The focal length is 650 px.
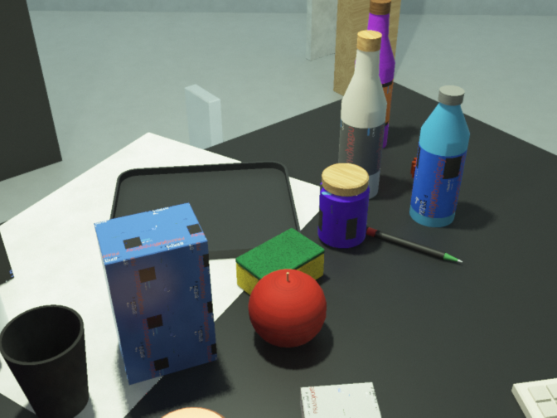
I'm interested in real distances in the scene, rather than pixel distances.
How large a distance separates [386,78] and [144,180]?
1.278ft

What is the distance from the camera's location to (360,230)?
0.82 metres

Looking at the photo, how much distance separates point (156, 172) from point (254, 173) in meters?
0.15

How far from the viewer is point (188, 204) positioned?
2.084ft

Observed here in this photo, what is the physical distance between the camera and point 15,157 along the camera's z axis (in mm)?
2564

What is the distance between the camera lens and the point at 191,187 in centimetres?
94.2

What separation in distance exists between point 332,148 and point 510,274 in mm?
364

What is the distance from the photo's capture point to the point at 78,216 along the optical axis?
0.89 meters

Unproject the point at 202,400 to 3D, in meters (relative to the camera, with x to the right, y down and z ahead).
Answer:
(-0.074, 0.188, 0.638)

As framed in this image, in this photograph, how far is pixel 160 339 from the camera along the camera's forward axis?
24.94 inches

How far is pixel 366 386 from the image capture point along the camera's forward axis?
61.9 centimetres

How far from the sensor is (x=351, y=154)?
0.88 metres

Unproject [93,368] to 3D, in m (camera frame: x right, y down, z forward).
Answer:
(-0.191, 0.164, 0.671)

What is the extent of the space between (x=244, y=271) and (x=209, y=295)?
0.12m

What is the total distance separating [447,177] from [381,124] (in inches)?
4.42

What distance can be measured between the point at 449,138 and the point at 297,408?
0.38 meters

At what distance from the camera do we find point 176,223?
610 millimetres

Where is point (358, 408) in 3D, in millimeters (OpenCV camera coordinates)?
(74, 184, 598)
